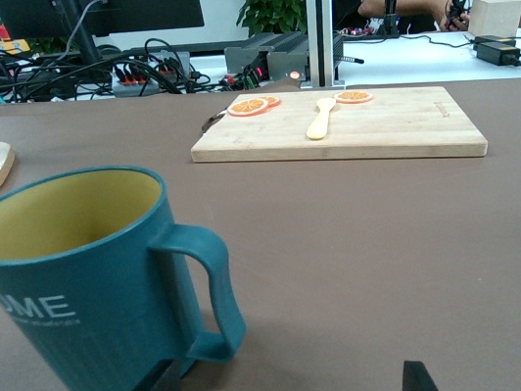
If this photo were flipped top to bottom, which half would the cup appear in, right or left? Left.
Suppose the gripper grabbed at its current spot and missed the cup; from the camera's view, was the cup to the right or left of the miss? Left.
